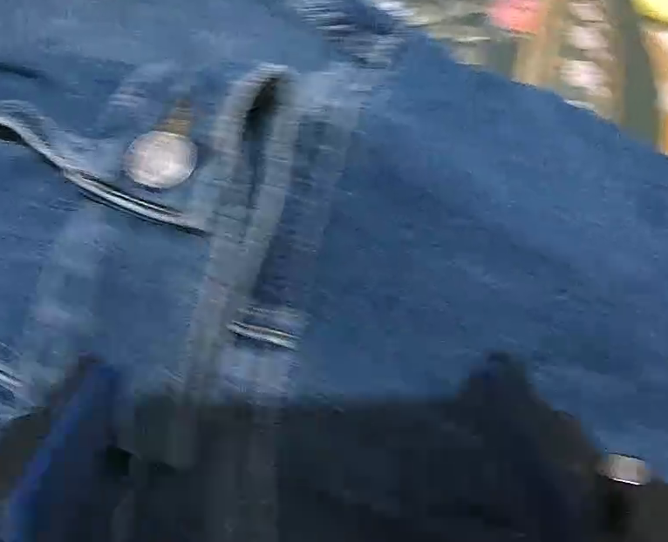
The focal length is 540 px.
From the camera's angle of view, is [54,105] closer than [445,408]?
No

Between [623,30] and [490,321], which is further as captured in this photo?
[623,30]

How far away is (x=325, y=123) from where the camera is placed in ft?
0.495

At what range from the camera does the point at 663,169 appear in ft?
0.516

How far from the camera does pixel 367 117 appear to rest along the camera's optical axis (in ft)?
0.502

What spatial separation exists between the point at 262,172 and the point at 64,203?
0.203 ft

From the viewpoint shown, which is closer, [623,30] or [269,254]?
[269,254]

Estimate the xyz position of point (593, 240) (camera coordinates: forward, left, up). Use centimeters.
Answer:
(14.6, -7.7, 0.7)

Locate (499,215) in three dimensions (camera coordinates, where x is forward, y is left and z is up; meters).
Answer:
(0.148, -0.047, 0.015)

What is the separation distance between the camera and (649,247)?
0.146 meters

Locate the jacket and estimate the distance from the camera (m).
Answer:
[27, 149], 0.154 m

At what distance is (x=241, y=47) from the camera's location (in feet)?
0.557

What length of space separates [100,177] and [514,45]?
15.9cm

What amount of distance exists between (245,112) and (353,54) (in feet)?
0.186

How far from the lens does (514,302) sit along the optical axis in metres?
0.142

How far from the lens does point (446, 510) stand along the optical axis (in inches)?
4.87

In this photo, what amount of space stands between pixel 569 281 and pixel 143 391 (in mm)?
119

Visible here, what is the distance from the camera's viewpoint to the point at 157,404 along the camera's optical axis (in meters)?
0.129
